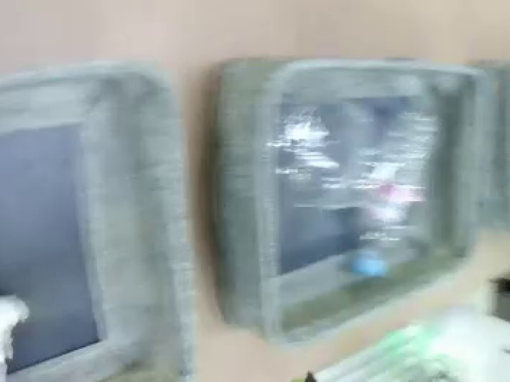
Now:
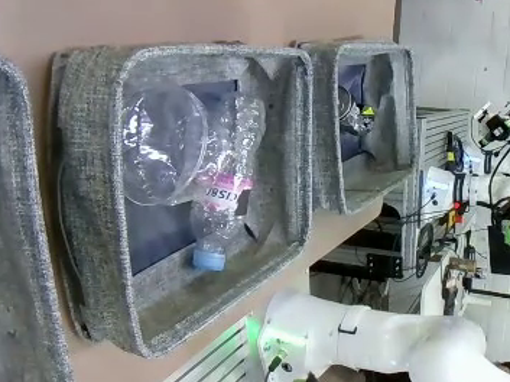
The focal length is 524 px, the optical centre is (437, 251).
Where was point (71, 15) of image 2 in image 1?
[232, 27]
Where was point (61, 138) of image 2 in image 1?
[218, 138]
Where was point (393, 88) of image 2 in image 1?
out of view
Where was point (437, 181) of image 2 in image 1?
out of view
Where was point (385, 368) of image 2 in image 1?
out of view
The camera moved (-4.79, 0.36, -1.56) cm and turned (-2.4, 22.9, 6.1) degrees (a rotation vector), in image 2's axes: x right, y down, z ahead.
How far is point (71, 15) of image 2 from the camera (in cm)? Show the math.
Match in image 1: (232, 27)
Lens distortion: too large to triangulate
Depth by eye ≈ 28.2 cm
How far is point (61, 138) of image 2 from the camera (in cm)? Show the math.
Match in image 1: (218, 138)
Lens distortion: too large to triangulate
Depth by eye ≈ 28.1 cm
